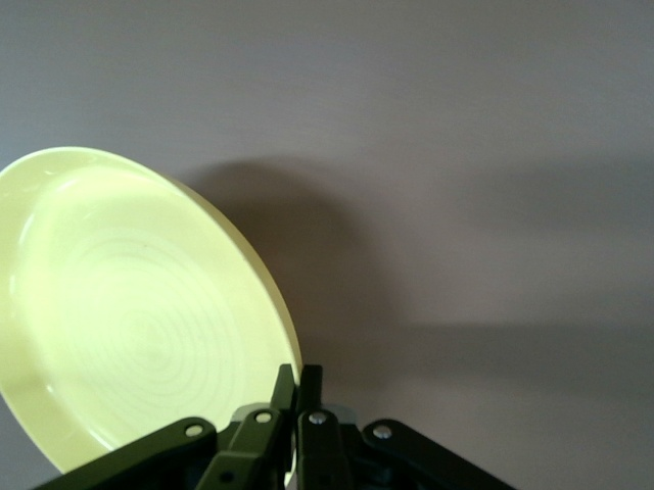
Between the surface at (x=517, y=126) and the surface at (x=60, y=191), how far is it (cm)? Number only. 21.1
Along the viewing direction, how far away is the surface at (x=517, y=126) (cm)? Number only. 17.2
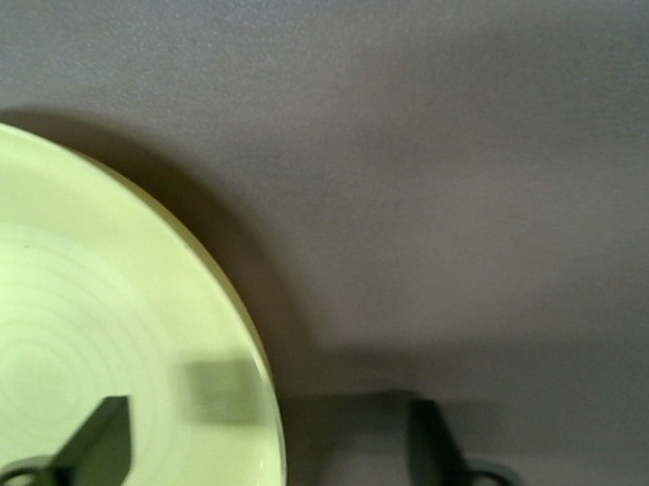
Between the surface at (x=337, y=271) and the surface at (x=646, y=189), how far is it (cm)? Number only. 7.6
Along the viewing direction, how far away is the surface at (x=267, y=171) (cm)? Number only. 13.9
